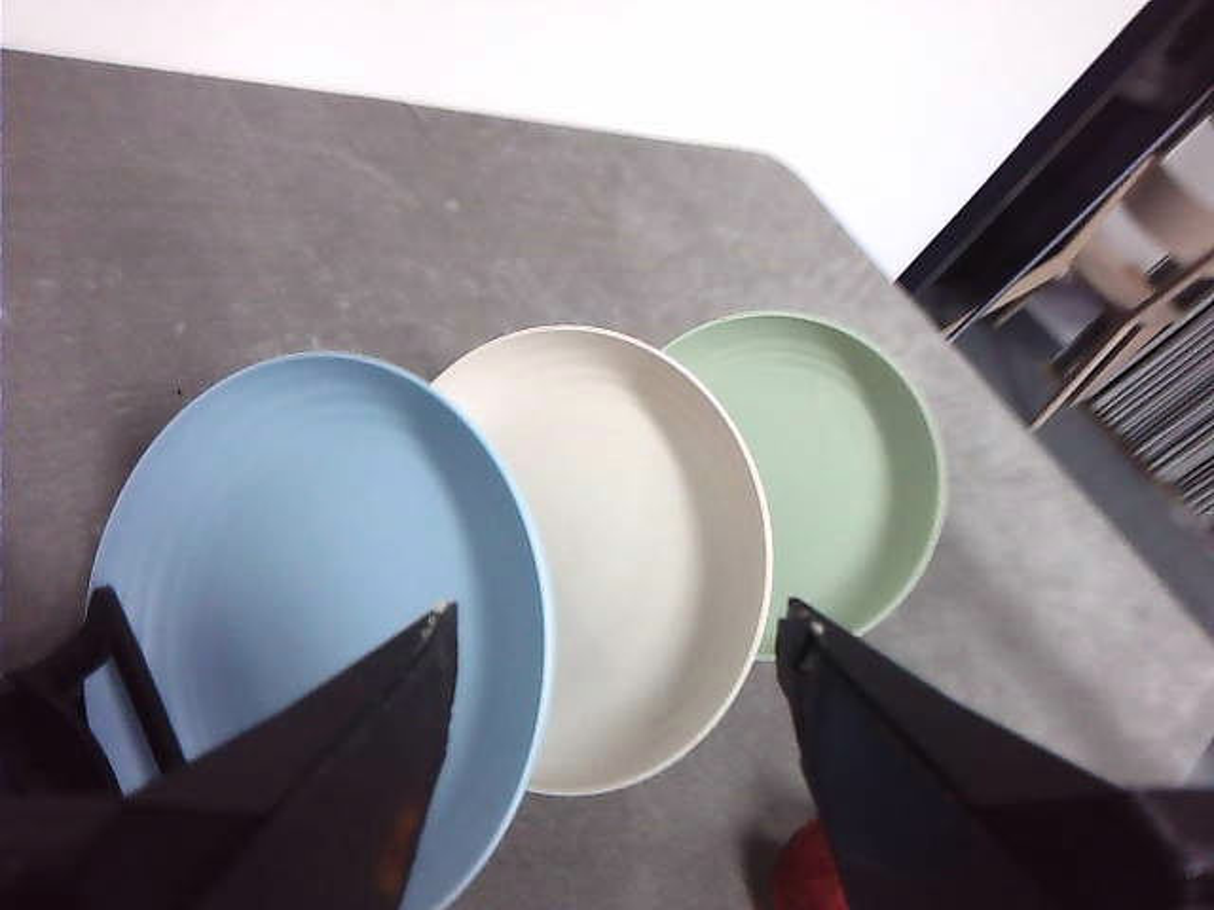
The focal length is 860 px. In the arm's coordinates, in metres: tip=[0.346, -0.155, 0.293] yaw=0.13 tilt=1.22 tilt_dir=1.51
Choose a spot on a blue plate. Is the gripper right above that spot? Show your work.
Blue plate: at (317, 501)
Where the gripper would land: below the image
Error right in the image: about -0.045 m
Error up in the image: about 0.149 m
Image right, in the arm's axes = (cos(yaw), sin(yaw)) = (cos(0.13), sin(0.13)) = (0.992, 0.130)
Image up, in the arm's axes = (-sin(yaw), cos(yaw)) = (-0.130, 0.992)
Move = error right * image right + error up * image up = -0.045 * (0.992, 0.130) + 0.149 * (-0.130, 0.992) = (-0.064, 0.142) m
Goal = tip + move = (0.346, -0.155) + (-0.064, 0.142) = (0.282, -0.013) m
Length of the move = sqrt((-0.064)^2 + 0.142^2) = 0.156 m
Lined up (within 0.02 m)? 0.156 >= 0.02, so no
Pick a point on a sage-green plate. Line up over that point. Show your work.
Sage-green plate: at (837, 427)
Where the gripper would land: below the image
Error right in the image: about 0.216 m
Error up in the image: about 0.303 m
Image right, in the arm's axes = (cos(yaw), sin(yaw)) = (cos(0.13), sin(0.13)) = (0.992, 0.130)
Image up, in the arm's axes = (-sin(yaw), cos(yaw)) = (-0.130, 0.992)
Move = error right * image right + error up * image up = 0.216 * (0.992, 0.130) + 0.303 * (-0.130, 0.992) = (0.175, 0.329) m
Goal = tip + move = (0.346, -0.155) + (0.175, 0.329) = (0.521, 0.174) m
Length of the move = sqrt(0.175^2 + 0.329^2) = 0.373 m
Lined up to begin with (within 0.02 m)? 0.373 >= 0.02, so no
